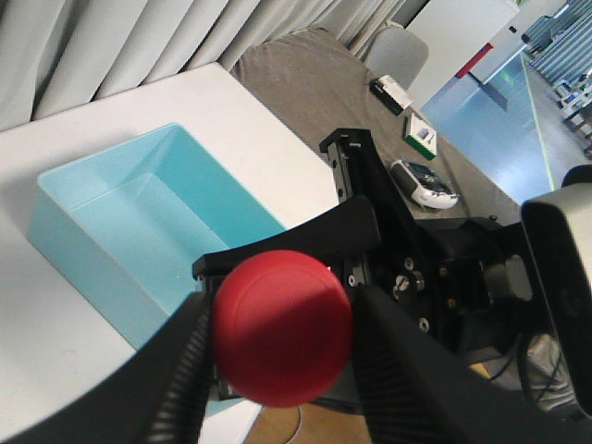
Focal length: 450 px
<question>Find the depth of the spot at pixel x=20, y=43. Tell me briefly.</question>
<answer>Maybe 468 mm.</answer>
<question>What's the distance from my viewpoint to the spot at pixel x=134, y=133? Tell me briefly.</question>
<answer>About 736 mm.</answer>
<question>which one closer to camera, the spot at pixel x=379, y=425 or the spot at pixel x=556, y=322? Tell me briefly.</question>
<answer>Should be the spot at pixel x=379, y=425.</answer>
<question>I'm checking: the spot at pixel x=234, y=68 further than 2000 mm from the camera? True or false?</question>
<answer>False.</answer>
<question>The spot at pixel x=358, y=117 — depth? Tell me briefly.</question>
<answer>1340 mm or so.</answer>
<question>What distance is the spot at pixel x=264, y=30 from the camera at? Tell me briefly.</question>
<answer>1104 mm, roughly.</answer>
